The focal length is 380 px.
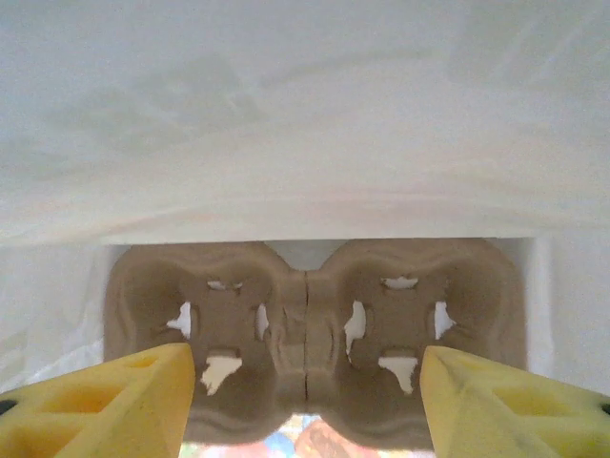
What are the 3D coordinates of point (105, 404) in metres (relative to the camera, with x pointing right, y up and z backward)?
(-0.039, -0.034, -0.072)

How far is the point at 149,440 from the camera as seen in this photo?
0.231 ft

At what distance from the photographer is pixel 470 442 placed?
6.9 cm

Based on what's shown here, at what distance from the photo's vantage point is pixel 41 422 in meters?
0.059

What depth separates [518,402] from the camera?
2.83 inches

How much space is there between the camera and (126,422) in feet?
0.203

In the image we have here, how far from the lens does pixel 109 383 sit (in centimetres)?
7.2

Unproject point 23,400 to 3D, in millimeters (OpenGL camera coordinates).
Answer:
(-49, -30, -65)

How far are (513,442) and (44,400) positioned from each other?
78 millimetres

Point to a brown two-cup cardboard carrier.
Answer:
[305,325]

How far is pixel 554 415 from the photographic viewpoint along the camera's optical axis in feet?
0.218

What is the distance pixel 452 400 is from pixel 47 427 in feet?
0.243

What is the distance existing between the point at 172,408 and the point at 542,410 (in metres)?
0.075

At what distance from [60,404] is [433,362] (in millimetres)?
77

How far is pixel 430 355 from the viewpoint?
0.089 meters
